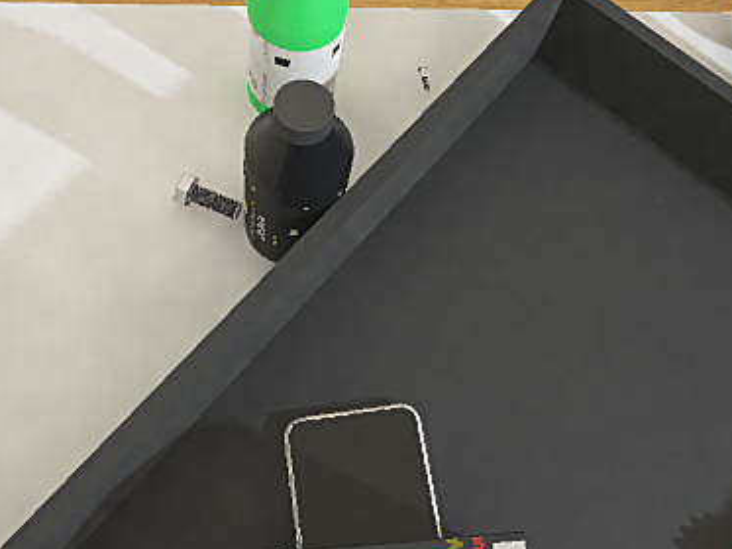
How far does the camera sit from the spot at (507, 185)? 0.560 metres
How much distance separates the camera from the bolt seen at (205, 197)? 0.515 metres
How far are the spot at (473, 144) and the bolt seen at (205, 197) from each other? 0.184 metres
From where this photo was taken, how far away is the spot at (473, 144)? 0.568 metres
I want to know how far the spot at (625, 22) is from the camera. 0.531 metres
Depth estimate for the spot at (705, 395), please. 0.523 metres
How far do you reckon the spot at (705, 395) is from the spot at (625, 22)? 0.239 metres
